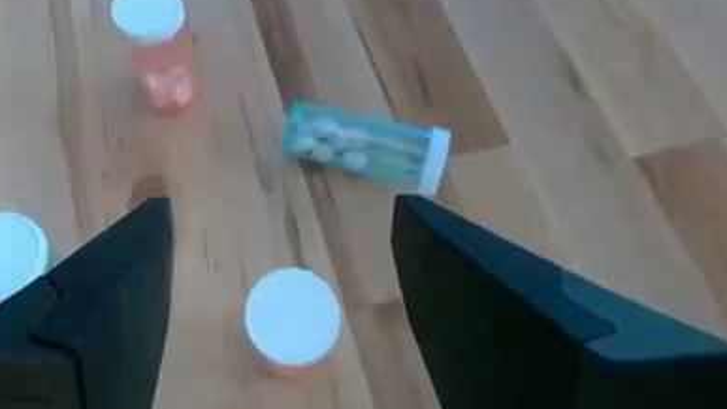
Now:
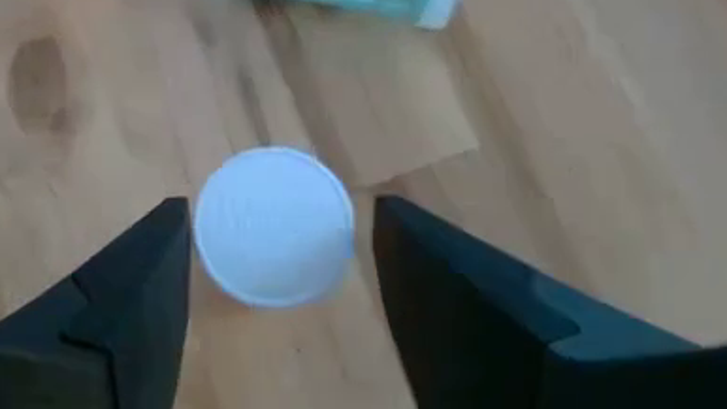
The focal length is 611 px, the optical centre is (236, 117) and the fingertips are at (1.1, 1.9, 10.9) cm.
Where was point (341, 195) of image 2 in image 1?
[338, 309]
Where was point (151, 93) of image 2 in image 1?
[226, 223]
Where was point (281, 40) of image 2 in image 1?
[319, 193]
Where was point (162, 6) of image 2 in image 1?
[238, 161]
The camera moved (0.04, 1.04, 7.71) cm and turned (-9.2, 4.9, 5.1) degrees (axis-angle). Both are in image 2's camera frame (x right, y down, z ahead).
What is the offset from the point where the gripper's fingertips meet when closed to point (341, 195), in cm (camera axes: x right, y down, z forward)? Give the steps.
Same point in image 1: (338, 309)
Lens distortion: small
Corrected for the turn = (338, 309) rotated by (9.2, -4.9, -5.1) degrees = (294, 197)
Shift in x = 294 - 341 = -47 px
Pixels from centre = 294 - 236 = 58 px
Depth = (focal length · move right - pixels from centre · move ahead) / shift = (611 · 0.04 - 58 · 7.71) / (-47) = (24.44 - 447.18) / (-47) = -422.74 / (-47) = 9.0 cm
Right of the camera = (x - centre x) · depth / focal length = (341 - 236) · 9.0 / 611 = 1.5 cm
Down from the camera = (y - centre y) · depth / focal length = (195 - 117) · 9.0 / 611 = 1.1 cm
Offset = (right, down, depth) - fingertips = (1.5, 1.1, 9.0) - (1.1, 1.9, 10.9) = (0.4, -0.8, -1.9) cm
Between the fingers? maybe
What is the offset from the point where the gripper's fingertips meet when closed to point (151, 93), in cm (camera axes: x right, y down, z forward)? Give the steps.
Same point in image 1: (226, 223)
Lens distortion: small
Corrected for the turn = (226, 223) rotated by (9.2, -4.9, -5.1) degrees = (179, 127)
Shift in y = 127 - 93 = 34 px
Pixels from centre = 127 - 117 = 10 px
Depth = (focal length · move down - pixels from centre · move ahead) / shift = (611 · 1.04 - 10 · 7.71) / 34 = (635.44 - 77.1) / 34 = 558.34 / 34 = 16.4 cm
Right of the camera = (x - centre x) · depth / focal length = (151 - 236) · 16.4 / 611 = -2.3 cm
Down from the camera = (y - centre y) · depth / focal length = (93 - 117) · 16.4 / 611 = -0.6 cm
Offset = (right, down, depth) - fingertips = (-2.3, -0.6, 16.4) - (1.1, 1.9, 10.9) = (-3.4, -2.5, 5.5) cm
Between the fingers? no
